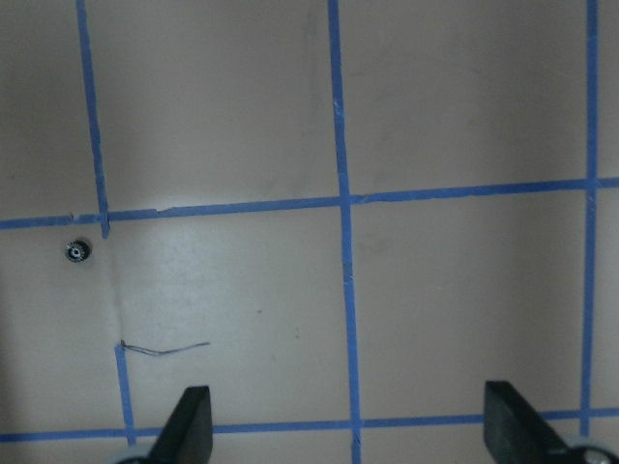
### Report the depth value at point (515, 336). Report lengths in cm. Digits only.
45.9

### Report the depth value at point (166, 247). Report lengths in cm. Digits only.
46.2

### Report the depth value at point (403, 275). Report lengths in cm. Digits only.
45.5

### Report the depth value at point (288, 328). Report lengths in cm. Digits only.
46.8

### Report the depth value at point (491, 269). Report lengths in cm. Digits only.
45.0

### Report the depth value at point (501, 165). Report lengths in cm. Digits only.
43.6

